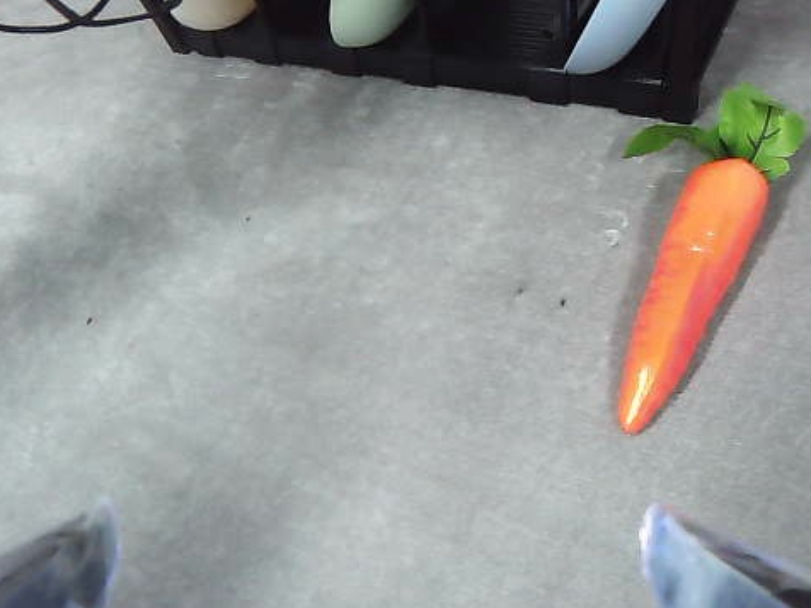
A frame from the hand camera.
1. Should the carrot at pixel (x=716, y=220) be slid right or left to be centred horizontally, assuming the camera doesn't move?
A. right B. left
B. left
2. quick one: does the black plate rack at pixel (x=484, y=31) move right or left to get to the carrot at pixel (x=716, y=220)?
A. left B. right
B. right
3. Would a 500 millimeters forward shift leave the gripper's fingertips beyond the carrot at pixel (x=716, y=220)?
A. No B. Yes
B. Yes
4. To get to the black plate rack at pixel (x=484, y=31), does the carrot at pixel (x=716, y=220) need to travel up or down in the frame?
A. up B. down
A. up
